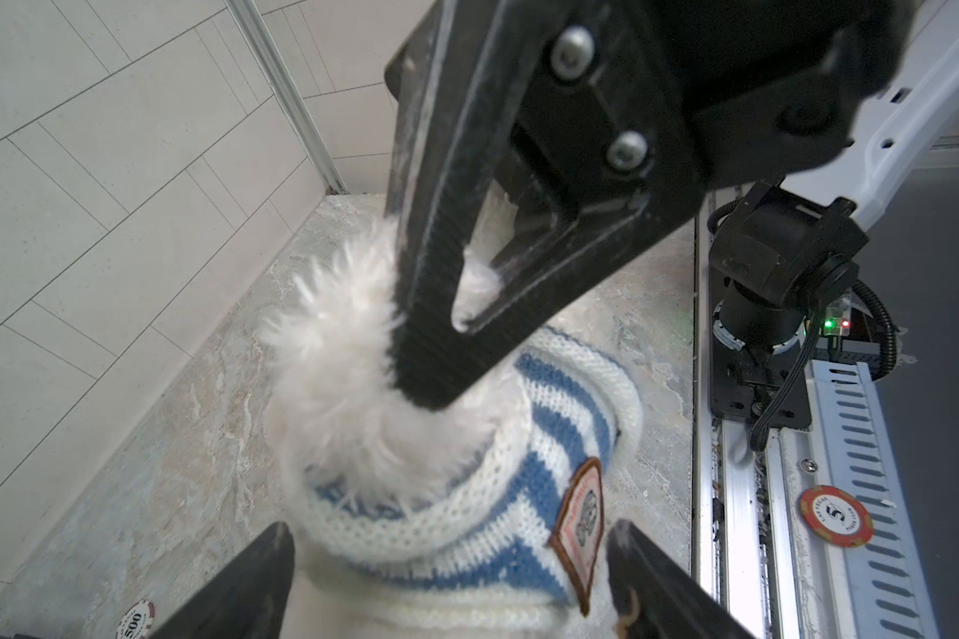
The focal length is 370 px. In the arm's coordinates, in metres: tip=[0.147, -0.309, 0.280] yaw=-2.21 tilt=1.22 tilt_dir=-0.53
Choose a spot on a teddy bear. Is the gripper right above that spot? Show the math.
Teddy bear: at (337, 386)
Where the gripper would land: (444, 542)
Gap right in the picture: about -0.003 m
Gap up in the picture: about 0.009 m
Picture right, in the arm's axes = (cos(yaw), sin(yaw)) = (cos(-2.21), sin(-2.21)) = (-0.597, -0.803)
Picture up, in the arm's axes = (-sin(yaw), cos(yaw)) = (0.803, -0.597)
Move = gap right * picture right + gap up * picture up = -0.003 * (-0.597, -0.803) + 0.009 * (0.803, -0.597) = (0.009, -0.003) m
New position = tip + move = (0.147, -0.309) + (0.009, -0.003) = (0.156, -0.312) m
Length of the move = sqrt(0.009^2 + (-0.003)^2) = 0.009 m
Lined up (within 0.02 m)? 0.009 < 0.02, so yes
